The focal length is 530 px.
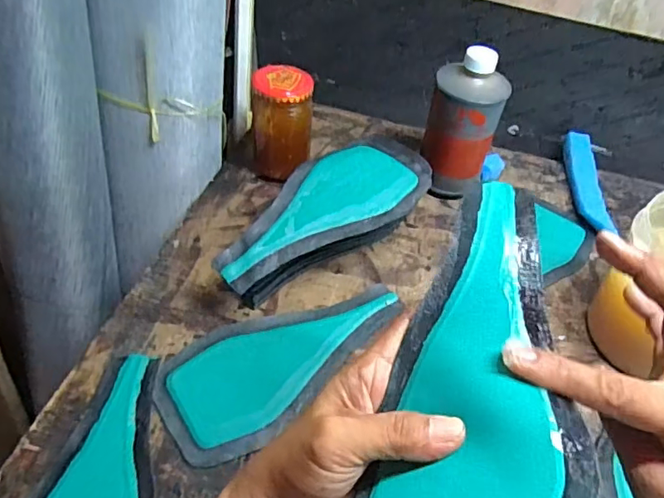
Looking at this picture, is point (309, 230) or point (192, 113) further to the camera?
point (192, 113)

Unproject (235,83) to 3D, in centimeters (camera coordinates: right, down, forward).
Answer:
(-11.0, -19.0, 61.5)

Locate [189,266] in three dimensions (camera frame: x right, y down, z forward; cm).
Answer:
(-13.0, 1.6, 49.8)

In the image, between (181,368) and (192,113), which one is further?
(192,113)

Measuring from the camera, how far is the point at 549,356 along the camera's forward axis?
23.5 cm

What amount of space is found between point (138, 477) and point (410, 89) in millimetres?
547

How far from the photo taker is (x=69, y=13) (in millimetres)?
452

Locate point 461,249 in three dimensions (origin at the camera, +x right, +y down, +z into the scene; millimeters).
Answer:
(67, 0, 271)

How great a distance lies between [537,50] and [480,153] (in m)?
0.178

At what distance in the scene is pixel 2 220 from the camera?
53.2 centimetres

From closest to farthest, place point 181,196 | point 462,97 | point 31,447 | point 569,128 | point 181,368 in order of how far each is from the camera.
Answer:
point 31,447
point 181,368
point 462,97
point 181,196
point 569,128

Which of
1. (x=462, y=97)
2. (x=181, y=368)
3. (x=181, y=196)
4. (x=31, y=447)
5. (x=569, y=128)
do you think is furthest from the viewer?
(x=569, y=128)

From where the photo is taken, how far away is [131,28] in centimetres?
47.4

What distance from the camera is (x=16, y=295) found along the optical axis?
0.579 metres

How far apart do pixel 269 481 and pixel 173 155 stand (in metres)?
0.371

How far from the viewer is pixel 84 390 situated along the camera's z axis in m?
0.405

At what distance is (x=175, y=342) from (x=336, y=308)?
0.138m

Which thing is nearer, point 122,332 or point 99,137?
point 122,332

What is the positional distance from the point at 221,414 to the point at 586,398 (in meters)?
0.262

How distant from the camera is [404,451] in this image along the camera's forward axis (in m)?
0.234

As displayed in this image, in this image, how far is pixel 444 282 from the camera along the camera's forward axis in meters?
0.268

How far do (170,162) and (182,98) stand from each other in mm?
68

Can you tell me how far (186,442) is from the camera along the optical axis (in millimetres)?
381
